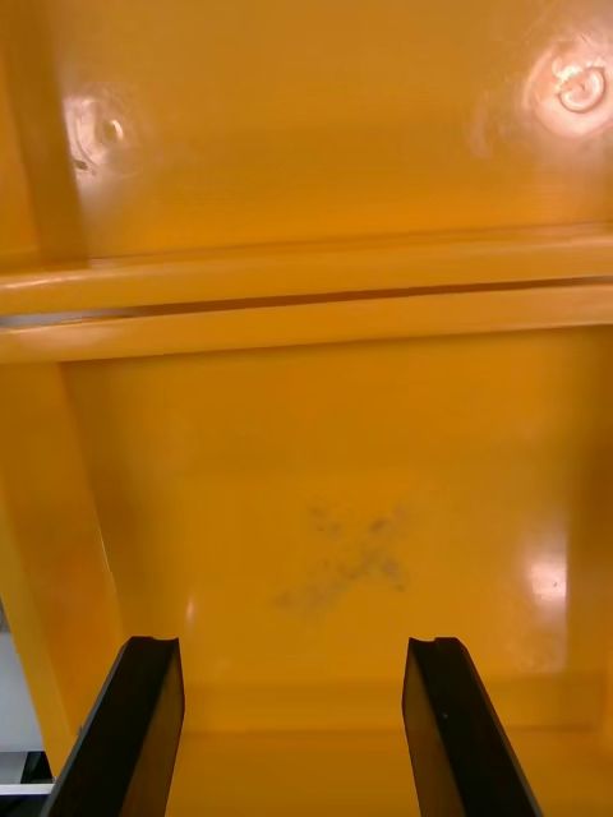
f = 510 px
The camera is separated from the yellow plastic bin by 18.7 centimeters.
